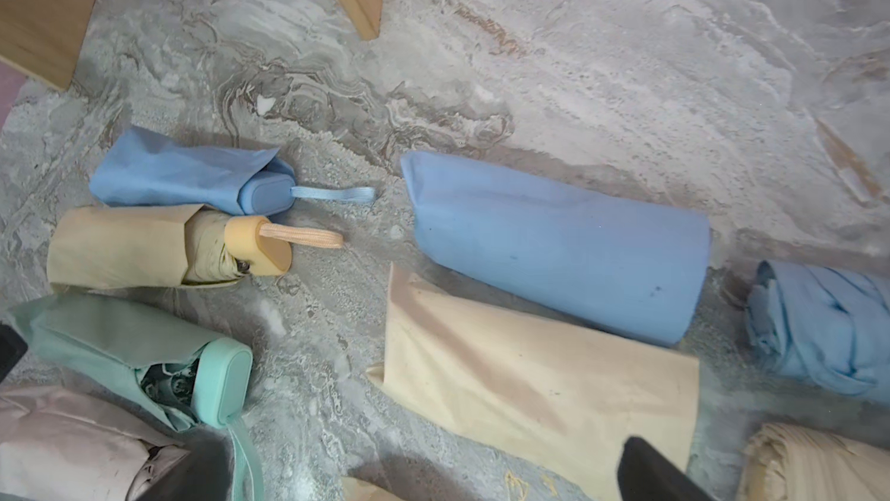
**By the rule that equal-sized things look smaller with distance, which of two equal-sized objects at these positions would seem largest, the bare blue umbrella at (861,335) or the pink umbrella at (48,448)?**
the bare blue umbrella

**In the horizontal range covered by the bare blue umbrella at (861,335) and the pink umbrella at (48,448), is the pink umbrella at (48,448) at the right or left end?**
left

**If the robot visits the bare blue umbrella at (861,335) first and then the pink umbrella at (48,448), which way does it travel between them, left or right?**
left

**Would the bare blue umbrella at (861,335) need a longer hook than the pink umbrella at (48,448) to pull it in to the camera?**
no

